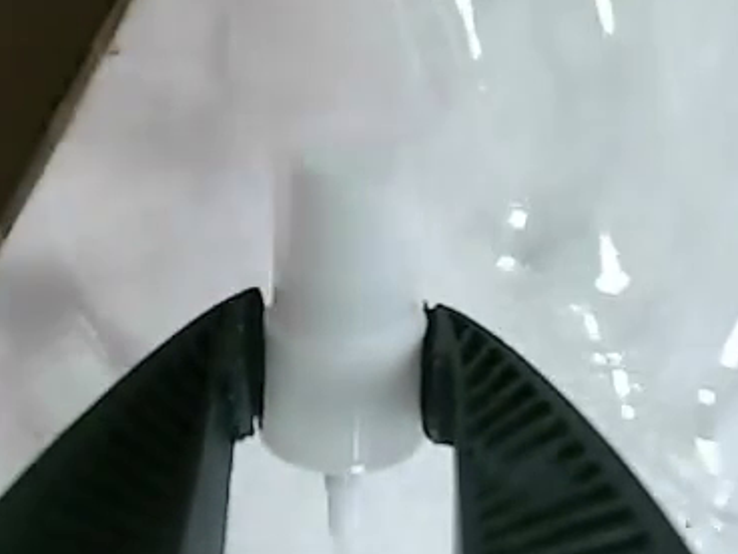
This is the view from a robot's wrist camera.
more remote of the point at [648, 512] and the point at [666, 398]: The point at [666, 398].
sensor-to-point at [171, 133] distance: 15.0 centimeters.
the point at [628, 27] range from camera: 15.5 centimeters.
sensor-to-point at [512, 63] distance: 15.4 centimeters.
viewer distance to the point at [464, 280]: 16.4 centimeters.
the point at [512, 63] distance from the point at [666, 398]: 7.3 centimeters.
